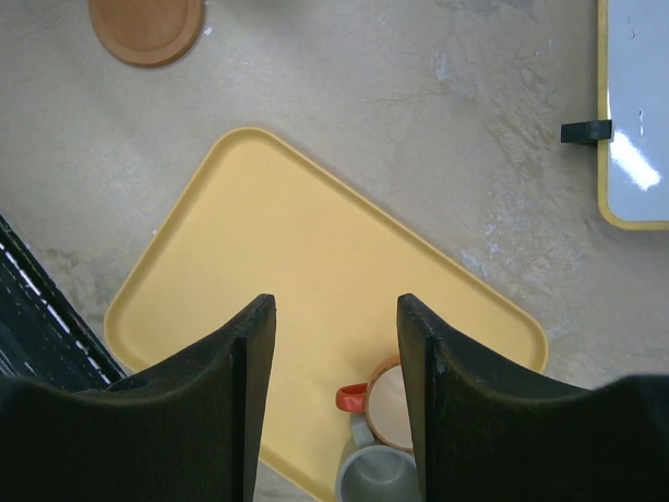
Along the camera's viewing axis, how much farther is the yellow rectangular tray @ (299,250) than the orange-tan cup @ (389,408), in millimetres? Reply in plain English. The range offset of the yellow rectangular tray @ (299,250) beyond the orange-tan cup @ (389,408) is 51 millimetres.
Could you estimate how far the smaller grey cup @ (375,481) is from the camera, in millimetres? Reply in plain English. The z-distance from the camera to the smaller grey cup @ (375,481) is 340 millimetres.
Tell me the distance from the viewpoint to the surface at (276,169). I need it in millimetres. Reply in plain English. In camera coordinates, the surface at (276,169) has a depth of 337 millimetres.
Find the distance between the surface at (418,27) and the camera. I need it in millimetres. Reply in plain English. The distance between the camera and the surface at (418,27) comes out to 325 millimetres.
what is distance between the smaller grey cup @ (375,481) and the orange-tan cup @ (389,408)
I need it in millimetres. Reply in plain English. Straight-line distance, the smaller grey cup @ (375,481) to the orange-tan cup @ (389,408): 92 millimetres.
depth from camera for the surface at (586,345)
I need it in millimetres. Reply in plain English. Measured from the camera, the surface at (586,345) is 334 millimetres away.
Find the distance between the surface at (181,259) and the camera. I need it in millimetres. Reply in plain English. From where the picture was taken, the surface at (181,259) is about 348 millimetres away.
